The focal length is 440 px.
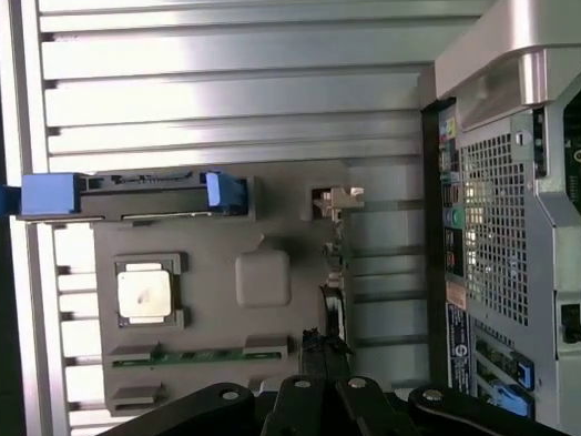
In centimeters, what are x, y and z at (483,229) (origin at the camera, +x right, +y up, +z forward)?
(13.0, -0.7, 29.0)

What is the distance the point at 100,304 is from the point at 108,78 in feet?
0.637

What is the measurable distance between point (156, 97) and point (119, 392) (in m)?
0.252

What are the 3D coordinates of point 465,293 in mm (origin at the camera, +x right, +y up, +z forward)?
(132, -57, 326)

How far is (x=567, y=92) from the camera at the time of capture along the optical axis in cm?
22.3

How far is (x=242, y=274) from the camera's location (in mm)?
235

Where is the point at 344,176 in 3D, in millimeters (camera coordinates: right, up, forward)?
(46, 35, 375)

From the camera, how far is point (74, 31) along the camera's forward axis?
377mm

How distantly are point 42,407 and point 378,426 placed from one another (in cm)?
39.9

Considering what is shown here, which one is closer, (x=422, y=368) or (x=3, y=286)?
(x=422, y=368)

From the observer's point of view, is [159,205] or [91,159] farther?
[91,159]

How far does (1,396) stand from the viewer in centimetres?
132.4

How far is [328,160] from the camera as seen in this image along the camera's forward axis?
0.378 metres

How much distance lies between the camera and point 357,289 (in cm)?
38.3

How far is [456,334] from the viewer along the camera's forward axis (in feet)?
1.202

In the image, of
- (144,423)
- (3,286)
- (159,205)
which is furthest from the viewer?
(3,286)

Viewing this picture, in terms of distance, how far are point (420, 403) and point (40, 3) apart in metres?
0.433

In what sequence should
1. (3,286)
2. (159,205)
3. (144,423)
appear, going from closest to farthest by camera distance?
1. (144,423)
2. (159,205)
3. (3,286)

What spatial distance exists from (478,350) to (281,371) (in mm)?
164

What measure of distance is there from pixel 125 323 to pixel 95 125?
17.1cm

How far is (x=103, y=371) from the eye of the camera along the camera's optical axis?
1.234 feet

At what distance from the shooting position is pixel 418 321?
38.4cm

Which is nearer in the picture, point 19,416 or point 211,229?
point 211,229
